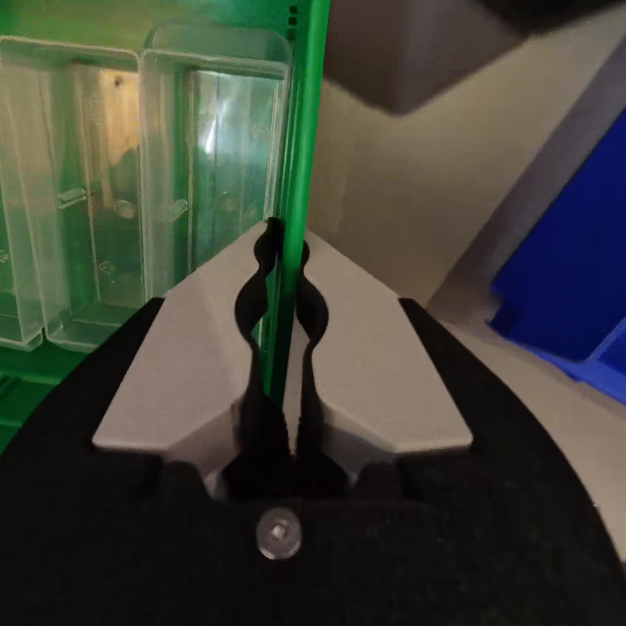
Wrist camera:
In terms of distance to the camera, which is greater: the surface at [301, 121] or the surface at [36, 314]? the surface at [36, 314]
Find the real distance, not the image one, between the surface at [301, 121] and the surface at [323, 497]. 21.9 cm
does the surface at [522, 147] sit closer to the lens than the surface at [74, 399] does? no
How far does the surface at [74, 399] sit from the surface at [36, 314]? 16.6 cm
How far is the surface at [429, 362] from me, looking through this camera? 8.2 cm
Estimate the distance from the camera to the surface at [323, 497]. 24.8 cm
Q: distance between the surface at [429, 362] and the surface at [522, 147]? 21.9 cm
